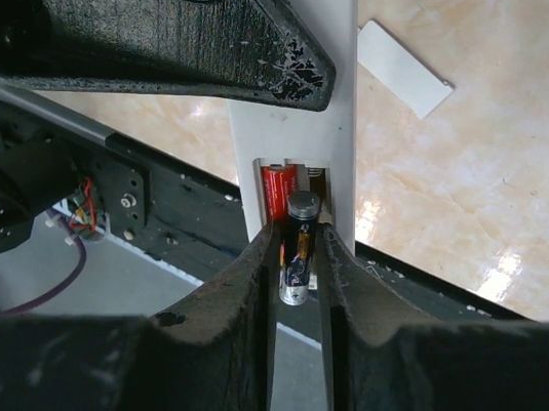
Of the red battery at 277,194 and the remote at 342,73, the one the claw is nearest to is the red battery.
From the fingertips, the distance to the black battery at 298,251 comes to 1.0 cm.
